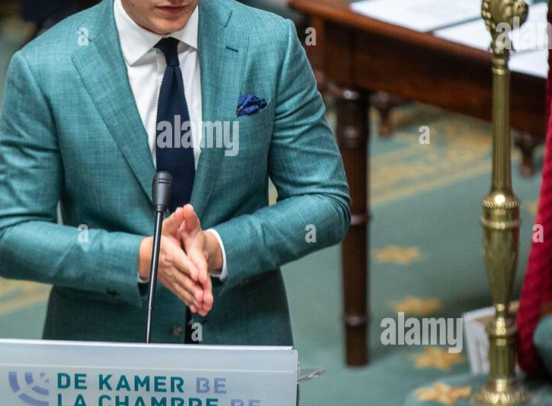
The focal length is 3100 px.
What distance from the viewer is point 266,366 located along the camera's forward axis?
3515 millimetres

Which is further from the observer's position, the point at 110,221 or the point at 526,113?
the point at 526,113

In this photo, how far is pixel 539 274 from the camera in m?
6.50

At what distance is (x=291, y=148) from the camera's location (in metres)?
4.20

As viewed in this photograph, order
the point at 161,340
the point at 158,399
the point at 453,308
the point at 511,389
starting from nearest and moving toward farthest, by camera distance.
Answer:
the point at 158,399, the point at 161,340, the point at 511,389, the point at 453,308

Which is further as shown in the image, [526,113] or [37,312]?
[37,312]

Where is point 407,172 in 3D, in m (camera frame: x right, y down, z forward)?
(0.42, -0.10, 10.00)

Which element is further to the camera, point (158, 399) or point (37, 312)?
point (37, 312)

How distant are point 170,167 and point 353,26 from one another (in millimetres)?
3098

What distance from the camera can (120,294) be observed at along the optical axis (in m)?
4.07

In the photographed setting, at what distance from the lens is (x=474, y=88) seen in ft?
22.5

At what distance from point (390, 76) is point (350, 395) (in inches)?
33.7

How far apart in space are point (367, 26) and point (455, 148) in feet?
10.6

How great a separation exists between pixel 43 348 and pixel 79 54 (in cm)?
60

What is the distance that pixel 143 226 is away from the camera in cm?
416

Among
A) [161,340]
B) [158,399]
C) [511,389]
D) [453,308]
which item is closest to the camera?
[158,399]

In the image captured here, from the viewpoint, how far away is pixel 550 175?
6.22 meters

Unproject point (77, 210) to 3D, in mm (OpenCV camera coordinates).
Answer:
(-274, 10, 4284)

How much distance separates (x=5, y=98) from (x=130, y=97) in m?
0.21

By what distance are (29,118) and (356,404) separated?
3478 mm

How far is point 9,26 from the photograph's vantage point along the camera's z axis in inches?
508

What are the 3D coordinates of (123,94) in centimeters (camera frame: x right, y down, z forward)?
(-20, -14, 408)

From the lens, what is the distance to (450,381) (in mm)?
6727
